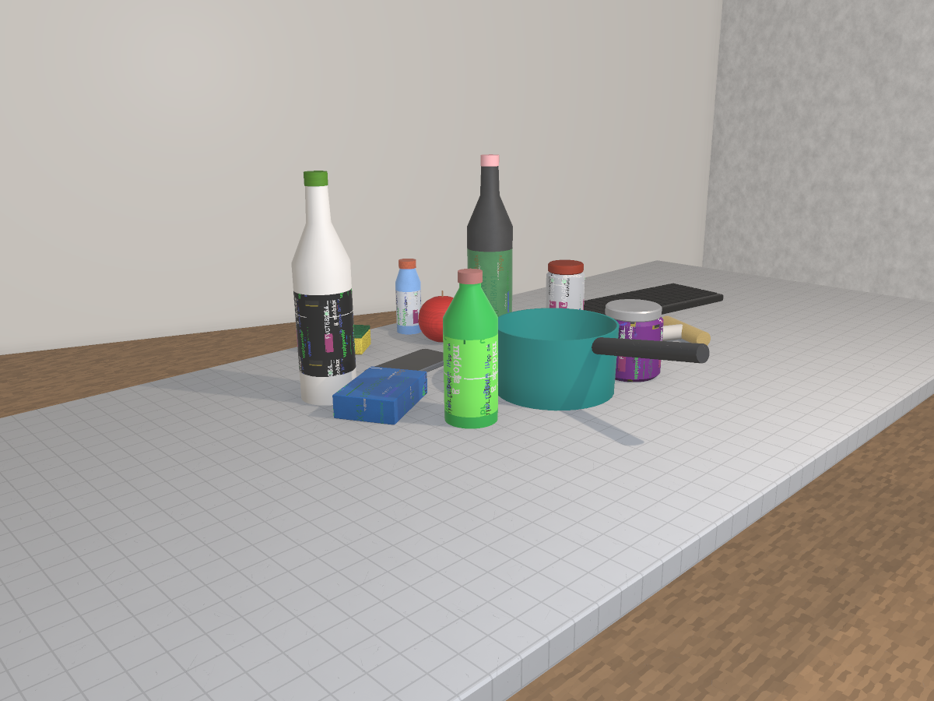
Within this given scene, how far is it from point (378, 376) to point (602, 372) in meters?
0.296

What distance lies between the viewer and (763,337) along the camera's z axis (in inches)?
53.50

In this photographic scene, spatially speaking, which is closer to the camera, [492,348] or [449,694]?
[449,694]

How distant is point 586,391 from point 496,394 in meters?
0.127

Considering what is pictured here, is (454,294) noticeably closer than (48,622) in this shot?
No

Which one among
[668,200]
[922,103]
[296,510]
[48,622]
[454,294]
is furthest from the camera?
[668,200]

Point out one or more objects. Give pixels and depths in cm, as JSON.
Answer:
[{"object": "bottle", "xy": [470, 355], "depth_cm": 96.4}]

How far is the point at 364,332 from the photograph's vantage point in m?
1.295

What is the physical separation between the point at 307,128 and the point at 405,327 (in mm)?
2968

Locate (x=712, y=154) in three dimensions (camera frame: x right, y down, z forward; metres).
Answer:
(1.544, -1.230, 5.079)

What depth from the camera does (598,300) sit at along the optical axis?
5.091 feet

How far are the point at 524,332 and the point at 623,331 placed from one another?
0.144 meters

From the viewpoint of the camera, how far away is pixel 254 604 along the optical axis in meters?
0.648

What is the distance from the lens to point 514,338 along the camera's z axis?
1042 millimetres

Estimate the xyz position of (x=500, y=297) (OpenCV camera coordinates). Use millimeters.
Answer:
(56, -87, 1340)

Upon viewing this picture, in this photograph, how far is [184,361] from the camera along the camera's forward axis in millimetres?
3677

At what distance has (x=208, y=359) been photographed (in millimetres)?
3696

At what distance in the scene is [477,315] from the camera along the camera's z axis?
0.956 meters
